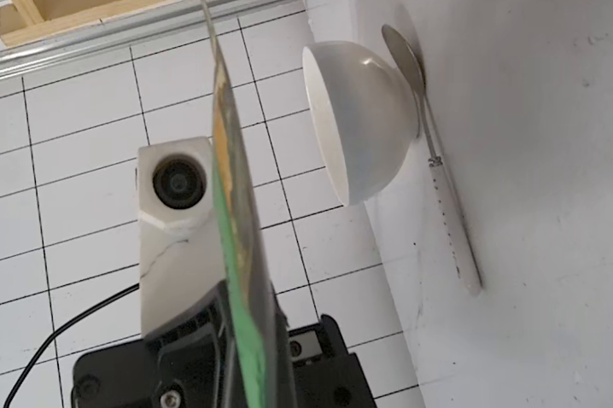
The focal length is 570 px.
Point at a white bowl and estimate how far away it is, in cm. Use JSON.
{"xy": [359, 125], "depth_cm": 38.9}
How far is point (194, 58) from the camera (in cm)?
86.0
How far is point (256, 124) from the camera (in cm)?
82.3
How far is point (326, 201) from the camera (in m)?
0.782
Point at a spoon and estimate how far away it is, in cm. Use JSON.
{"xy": [442, 185], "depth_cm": 38.7}
